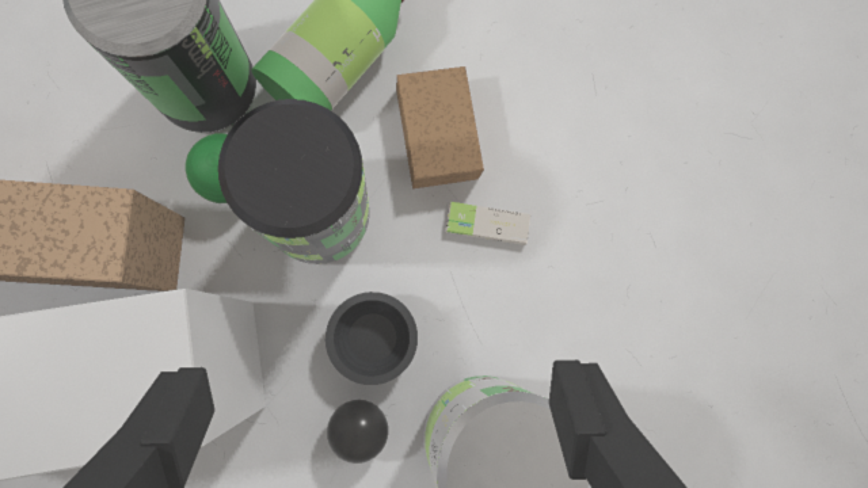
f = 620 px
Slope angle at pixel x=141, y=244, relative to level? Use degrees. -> 90
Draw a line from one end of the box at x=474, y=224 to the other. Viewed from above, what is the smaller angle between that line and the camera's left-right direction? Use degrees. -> 8
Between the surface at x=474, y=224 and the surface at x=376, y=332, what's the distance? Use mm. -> 93
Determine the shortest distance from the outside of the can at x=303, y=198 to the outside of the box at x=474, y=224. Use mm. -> 50
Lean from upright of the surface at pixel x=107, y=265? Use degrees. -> 90
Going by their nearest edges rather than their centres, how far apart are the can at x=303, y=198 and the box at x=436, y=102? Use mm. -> 30
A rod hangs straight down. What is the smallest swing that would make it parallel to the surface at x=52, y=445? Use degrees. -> 90
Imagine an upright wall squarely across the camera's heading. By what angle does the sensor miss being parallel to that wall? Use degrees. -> 81
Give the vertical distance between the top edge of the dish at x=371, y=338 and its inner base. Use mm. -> 21
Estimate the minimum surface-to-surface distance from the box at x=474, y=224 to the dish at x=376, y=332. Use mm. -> 56
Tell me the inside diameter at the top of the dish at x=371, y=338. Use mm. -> 45
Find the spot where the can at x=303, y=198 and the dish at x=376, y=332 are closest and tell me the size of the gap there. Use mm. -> 26
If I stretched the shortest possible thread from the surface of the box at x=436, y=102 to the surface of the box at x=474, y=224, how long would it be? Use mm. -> 13
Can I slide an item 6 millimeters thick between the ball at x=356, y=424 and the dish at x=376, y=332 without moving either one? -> yes
